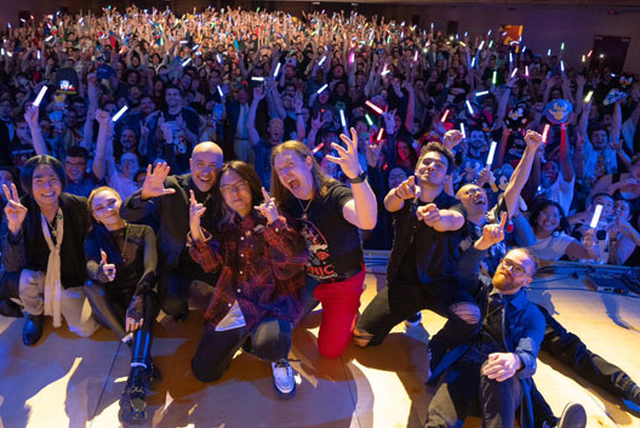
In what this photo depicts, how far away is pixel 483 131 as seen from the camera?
469 cm

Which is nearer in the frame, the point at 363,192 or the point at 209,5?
the point at 363,192

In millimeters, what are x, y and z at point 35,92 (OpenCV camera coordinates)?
(-3613, -1531, 5258)

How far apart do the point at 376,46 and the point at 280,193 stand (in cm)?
1058

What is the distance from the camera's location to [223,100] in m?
5.41

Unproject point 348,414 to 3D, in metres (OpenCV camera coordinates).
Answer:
(0.14, 1.07, 2.59)

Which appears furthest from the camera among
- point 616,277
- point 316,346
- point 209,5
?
point 209,5

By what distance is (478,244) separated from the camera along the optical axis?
2.62m

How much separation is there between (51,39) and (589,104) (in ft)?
38.7

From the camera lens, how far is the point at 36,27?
15.7m

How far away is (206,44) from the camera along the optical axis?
34.6 feet

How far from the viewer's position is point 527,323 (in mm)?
2555

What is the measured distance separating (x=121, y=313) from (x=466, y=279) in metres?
2.06

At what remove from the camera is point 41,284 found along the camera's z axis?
2.64 m

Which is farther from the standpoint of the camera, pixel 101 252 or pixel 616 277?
pixel 616 277

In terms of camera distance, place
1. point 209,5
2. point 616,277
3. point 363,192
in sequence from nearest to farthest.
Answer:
point 363,192 → point 616,277 → point 209,5

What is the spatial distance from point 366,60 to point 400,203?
6.39 metres

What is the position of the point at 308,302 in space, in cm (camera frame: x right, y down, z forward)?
(-9, 56, 296)

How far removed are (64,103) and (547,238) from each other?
15.6 ft

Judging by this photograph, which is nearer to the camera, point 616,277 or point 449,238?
point 449,238

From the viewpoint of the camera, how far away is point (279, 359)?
8.57ft

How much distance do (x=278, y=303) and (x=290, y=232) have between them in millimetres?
445

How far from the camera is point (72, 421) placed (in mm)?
2344
